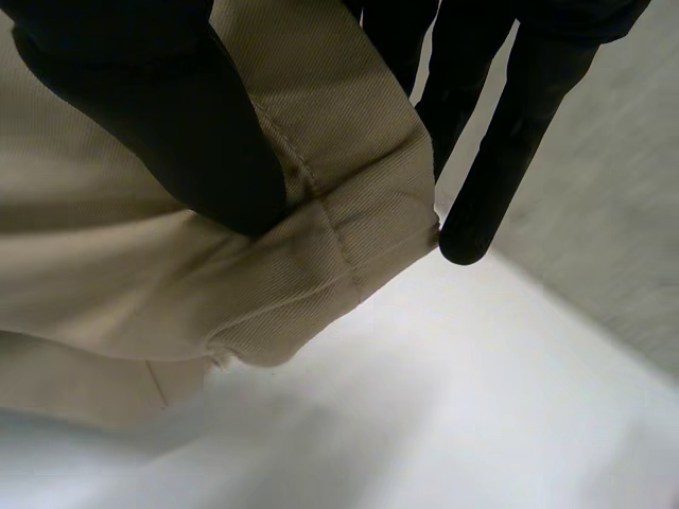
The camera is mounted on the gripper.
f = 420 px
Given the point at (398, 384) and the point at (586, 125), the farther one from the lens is the point at (586, 125).
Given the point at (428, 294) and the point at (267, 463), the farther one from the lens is the point at (428, 294).
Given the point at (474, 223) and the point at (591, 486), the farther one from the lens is the point at (591, 486).
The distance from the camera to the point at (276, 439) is 222 millimeters.
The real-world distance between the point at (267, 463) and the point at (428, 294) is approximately 269 millimeters.
